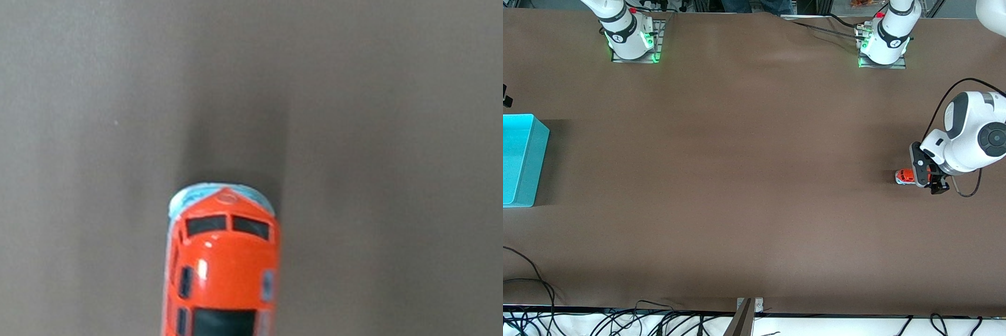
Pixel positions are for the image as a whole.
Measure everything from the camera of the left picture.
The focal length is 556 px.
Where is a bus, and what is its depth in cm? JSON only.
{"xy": [219, 328], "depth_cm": 23.2}
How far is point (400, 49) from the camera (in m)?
0.268
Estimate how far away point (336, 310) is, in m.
0.295
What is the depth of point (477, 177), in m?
0.286
